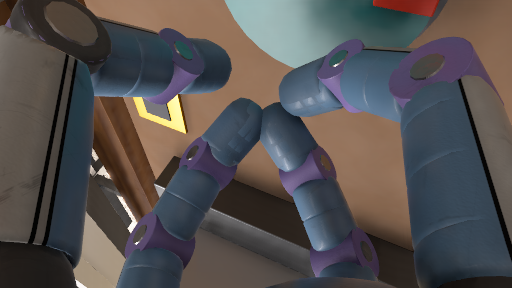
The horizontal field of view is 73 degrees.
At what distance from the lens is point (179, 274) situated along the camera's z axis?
13.9 cm

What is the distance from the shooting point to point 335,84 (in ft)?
0.404

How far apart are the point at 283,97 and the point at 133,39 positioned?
6.7 cm

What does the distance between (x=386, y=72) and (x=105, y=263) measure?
117.5 centimetres

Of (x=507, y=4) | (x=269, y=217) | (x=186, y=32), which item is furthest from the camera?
(x=269, y=217)

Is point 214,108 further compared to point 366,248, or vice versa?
point 214,108

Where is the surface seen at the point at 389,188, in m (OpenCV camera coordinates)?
(0.115, 0.038, 0.296)

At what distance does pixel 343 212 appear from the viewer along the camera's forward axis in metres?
0.147

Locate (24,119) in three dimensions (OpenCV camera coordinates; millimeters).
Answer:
(-42, -4, 62)

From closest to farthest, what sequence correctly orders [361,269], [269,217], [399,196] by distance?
[361,269], [399,196], [269,217]

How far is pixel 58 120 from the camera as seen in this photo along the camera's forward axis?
0.066 meters

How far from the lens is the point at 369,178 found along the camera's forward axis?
0.298 meters

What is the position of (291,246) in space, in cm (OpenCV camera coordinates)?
(3.7, 10.8, 36.2)

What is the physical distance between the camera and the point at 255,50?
0.803 ft

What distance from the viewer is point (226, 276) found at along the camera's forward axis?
1.322 ft

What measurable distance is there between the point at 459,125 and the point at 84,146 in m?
0.077

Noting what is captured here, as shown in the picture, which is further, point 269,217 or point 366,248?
point 269,217

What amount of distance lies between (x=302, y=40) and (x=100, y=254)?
1.065 metres

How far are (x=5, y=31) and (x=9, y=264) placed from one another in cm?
5.3

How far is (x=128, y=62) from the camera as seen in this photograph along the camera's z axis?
0.318 feet

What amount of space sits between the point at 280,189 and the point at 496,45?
9.57 inches

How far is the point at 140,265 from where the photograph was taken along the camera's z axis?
132 millimetres

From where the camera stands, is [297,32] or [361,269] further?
[297,32]
